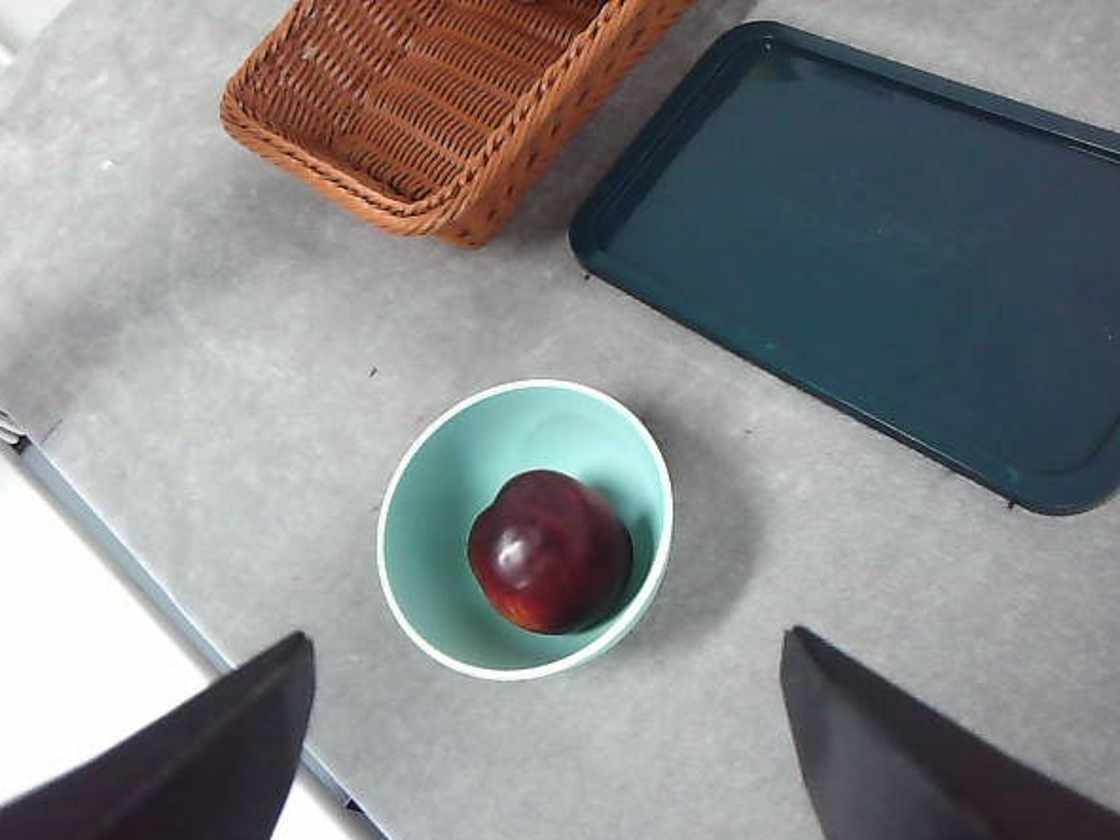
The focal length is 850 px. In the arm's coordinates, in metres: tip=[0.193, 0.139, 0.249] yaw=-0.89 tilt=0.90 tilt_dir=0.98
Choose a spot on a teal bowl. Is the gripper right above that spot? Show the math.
Teal bowl: pixel (514, 427)
Going straight down, the gripper lands at: (760, 805)
Error right in the image ≈ -0.084 m
Error up in the image ≈ 0.150 m
Image right, in the arm's axes = (cos(yaw), sin(yaw)) = (cos(-0.89), sin(-0.89)) = (0.629, -0.777)
Image up, in the arm's axes = (-sin(yaw), cos(yaw)) = (0.777, 0.629)
Move = error right × image right + error up × image up = -0.084 × (0.629, -0.777) + 0.150 × (0.777, 0.629) = (0.064, 0.160) m
New position = tip + move = (0.193, 0.139) + (0.064, 0.160) = (0.257, 0.299) m
Distance to move = √(0.064² + 0.160²) = 0.172 m
Lined up (within 0.02 m)? 0.172 ≥ 0.02, so no
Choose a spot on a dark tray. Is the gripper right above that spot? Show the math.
Dark tray: pixel (904, 237)
Going straight down, the gripper lands at: (760, 805)
Error right in the image ≈ 0.088 m
Error up in the image ≈ 0.230 m
Image right, in the arm's axes = (cos(yaw), sin(yaw)) = (cos(-0.89), sin(-0.89)) = (0.629, -0.777)
Image up, in the arm's axes = (-sin(yaw), cos(yaw)) = (0.777, 0.629)
Move = error right × image right + error up × image up = 0.088 × (0.629, -0.777) + 0.230 × (0.777, 0.629) = (0.234, 0.076) m
New position = tip + move = (0.193, 0.139) + (0.234, 0.076) = (0.427, 0.215) m
Distance to move = √(0.234² + 0.076²) = 0.246 m
Lined up (within 0.02 m)? 0.246 ≥ 0.02, so no
